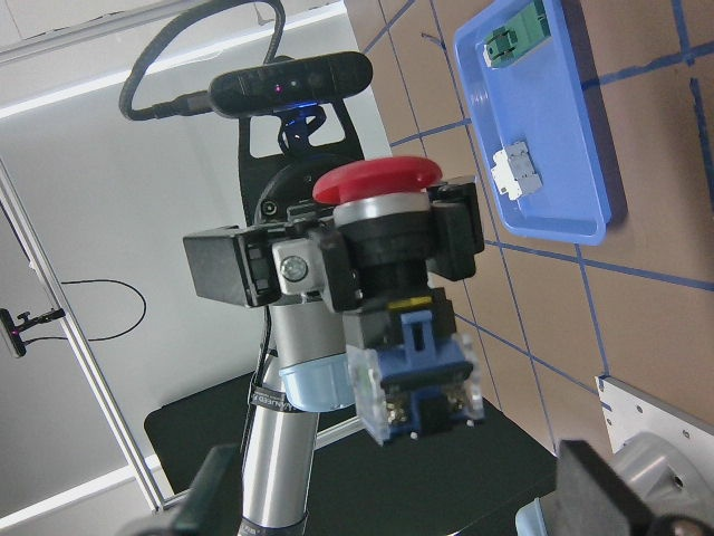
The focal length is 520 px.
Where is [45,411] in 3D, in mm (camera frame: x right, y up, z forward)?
(-1283, -585, 2111)

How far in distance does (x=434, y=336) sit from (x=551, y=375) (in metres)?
0.915

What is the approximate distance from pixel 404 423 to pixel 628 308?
65.2 cm

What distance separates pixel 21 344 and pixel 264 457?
0.940m

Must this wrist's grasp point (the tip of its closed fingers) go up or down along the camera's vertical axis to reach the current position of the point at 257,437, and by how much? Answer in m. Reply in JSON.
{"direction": "down", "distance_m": 0.118}

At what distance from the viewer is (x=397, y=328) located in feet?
0.460

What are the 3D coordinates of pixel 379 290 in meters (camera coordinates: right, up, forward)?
(0.006, -0.007, 0.149)

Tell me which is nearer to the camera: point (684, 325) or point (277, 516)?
point (277, 516)

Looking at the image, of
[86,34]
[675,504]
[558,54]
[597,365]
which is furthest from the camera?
[86,34]

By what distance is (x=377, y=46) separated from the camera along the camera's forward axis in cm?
119.5

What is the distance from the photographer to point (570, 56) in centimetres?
59.4

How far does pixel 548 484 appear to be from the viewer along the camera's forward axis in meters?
1.653

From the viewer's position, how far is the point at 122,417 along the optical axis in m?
1.276

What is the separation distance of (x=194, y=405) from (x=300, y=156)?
218.9cm

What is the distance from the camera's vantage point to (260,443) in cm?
53.6

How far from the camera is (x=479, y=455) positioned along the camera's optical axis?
1.755m

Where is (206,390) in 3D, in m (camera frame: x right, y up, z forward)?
(-0.670, -0.537, 2.284)

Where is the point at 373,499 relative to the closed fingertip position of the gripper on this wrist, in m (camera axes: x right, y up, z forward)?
(0.035, -0.714, 1.570)

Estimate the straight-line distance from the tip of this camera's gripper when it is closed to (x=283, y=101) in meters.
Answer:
0.183

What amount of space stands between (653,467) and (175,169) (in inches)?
72.62

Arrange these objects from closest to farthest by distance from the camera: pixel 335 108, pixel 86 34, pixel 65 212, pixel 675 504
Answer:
pixel 335 108 → pixel 675 504 → pixel 86 34 → pixel 65 212

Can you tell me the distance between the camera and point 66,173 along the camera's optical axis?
6.376 feet

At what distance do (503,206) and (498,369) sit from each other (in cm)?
50.3

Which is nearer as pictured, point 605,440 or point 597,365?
point 597,365

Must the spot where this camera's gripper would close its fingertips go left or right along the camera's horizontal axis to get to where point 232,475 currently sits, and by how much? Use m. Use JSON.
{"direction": "left", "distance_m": 0.045}

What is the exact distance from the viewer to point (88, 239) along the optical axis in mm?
2013

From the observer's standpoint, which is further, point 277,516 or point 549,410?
point 549,410
